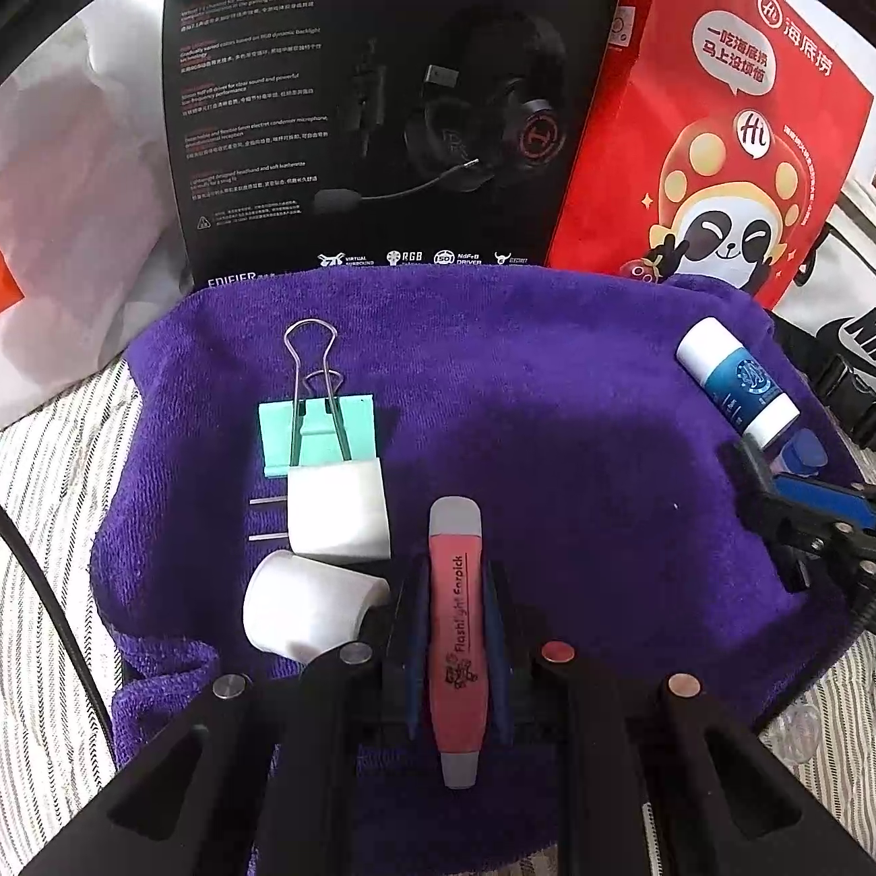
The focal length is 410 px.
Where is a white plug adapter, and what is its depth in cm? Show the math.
Pixel: (338, 513)
Edge pixels: (287, 518), (386, 508)
Apparent size = sqrt((386 - 287)^2 + (518 - 508)^2) = 100 px
Physical size: about 2.8 cm
Distance = focal length * physical size / apparent size = 410 * 2.8 / 100 = 11.5 cm
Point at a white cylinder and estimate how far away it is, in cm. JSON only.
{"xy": [304, 607], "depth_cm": 9.3}
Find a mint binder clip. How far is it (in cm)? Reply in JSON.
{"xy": [315, 432], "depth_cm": 13.7}
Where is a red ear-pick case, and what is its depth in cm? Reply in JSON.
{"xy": [456, 627], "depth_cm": 11.0}
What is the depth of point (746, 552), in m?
0.150
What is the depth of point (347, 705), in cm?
6.5
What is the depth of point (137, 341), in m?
0.137
